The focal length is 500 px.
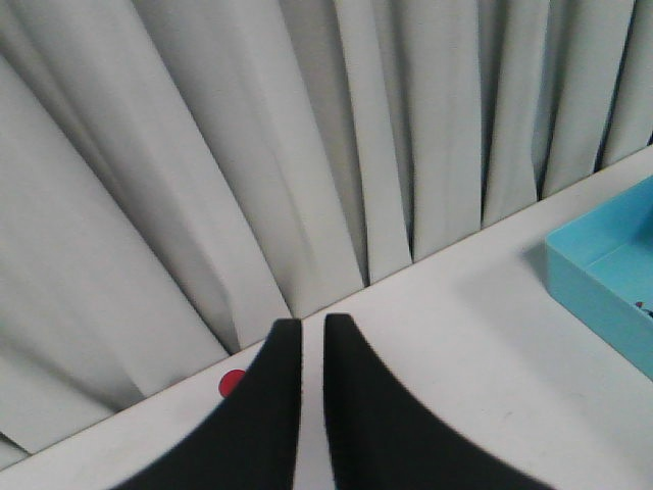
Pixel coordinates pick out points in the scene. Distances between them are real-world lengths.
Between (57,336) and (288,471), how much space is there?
23.14 inches

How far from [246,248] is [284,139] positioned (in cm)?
14.9

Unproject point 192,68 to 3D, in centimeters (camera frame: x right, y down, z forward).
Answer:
(-12.5, -14.2, 46.7)

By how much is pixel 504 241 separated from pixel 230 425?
29.37 inches

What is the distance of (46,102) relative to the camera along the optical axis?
1.407 feet

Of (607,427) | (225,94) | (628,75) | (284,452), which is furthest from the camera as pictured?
(628,75)

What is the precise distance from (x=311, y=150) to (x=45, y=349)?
0.386 meters

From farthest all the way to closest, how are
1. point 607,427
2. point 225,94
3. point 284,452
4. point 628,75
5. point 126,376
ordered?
point 628,75
point 126,376
point 607,427
point 225,94
point 284,452

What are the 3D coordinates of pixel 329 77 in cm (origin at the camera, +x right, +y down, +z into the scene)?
(0.2, -15.0, 51.6)

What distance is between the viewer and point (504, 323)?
66.1 centimetres

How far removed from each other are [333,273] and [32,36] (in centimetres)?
43.8

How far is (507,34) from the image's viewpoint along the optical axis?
578 millimetres

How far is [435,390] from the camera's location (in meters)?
0.615

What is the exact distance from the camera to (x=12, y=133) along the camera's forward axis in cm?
40.4

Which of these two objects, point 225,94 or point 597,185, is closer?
point 225,94

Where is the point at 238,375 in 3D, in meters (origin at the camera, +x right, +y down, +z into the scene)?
(-0.105, 0.181, 0.596)

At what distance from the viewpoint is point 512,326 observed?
0.656 meters

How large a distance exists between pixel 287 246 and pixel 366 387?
558mm

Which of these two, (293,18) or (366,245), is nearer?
(293,18)

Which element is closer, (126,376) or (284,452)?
(284,452)

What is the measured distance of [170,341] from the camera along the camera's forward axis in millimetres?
637

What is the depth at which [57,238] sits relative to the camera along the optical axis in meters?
0.478

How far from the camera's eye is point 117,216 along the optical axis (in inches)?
19.83
